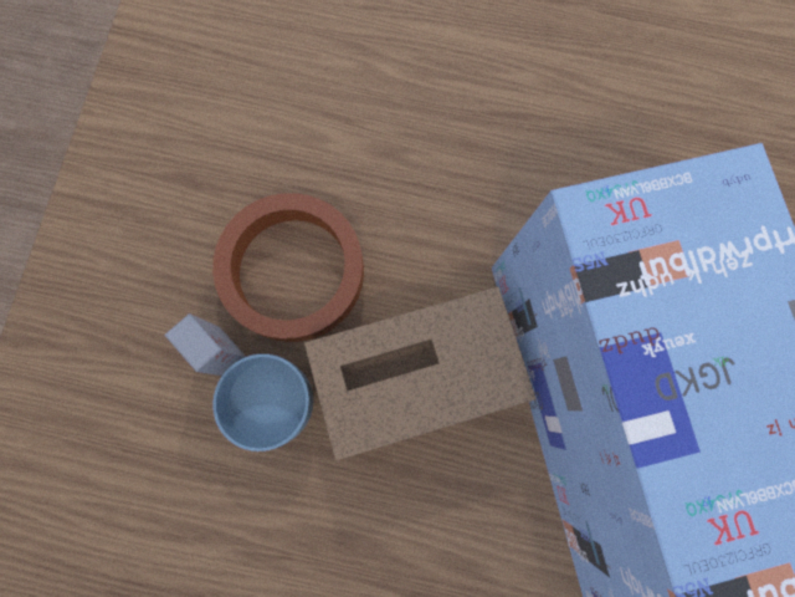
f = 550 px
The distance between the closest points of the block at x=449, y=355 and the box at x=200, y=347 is 2 in.
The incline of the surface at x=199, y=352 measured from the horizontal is 0 degrees.
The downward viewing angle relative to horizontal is 79 degrees.
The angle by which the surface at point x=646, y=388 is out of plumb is 90 degrees.
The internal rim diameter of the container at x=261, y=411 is 2 in.
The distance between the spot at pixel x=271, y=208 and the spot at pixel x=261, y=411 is 5 in.
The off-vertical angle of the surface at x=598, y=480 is 0 degrees.
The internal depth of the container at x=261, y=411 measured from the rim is 1 in.
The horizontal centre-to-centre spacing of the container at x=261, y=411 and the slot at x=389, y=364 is 3 in.
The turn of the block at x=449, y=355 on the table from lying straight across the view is 17 degrees.
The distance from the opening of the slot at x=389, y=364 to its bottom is 1 in.
